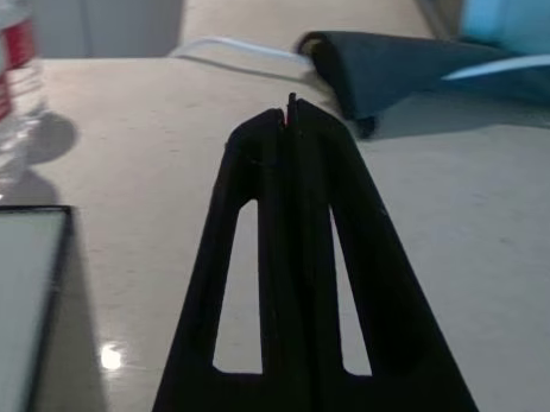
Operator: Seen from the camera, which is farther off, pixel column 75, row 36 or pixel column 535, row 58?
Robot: pixel column 75, row 36
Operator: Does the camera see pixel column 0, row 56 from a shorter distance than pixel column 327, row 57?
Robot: yes
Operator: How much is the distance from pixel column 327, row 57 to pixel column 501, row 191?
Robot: 16.0cm
